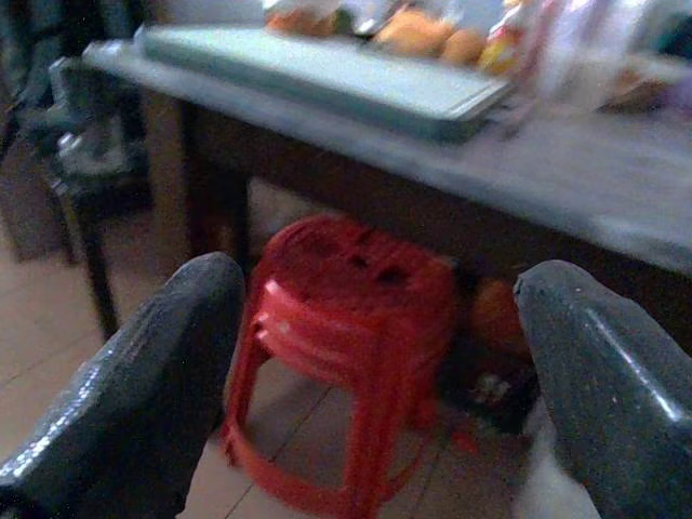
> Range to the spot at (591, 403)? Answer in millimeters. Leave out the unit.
71
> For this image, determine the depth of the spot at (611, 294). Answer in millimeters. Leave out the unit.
79
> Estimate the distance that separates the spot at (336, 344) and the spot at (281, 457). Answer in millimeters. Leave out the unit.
381
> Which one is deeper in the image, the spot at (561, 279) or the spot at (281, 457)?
spot at (281, 457)
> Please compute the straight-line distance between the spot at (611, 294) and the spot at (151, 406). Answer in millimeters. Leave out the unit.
79
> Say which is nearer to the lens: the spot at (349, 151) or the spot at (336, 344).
spot at (349, 151)
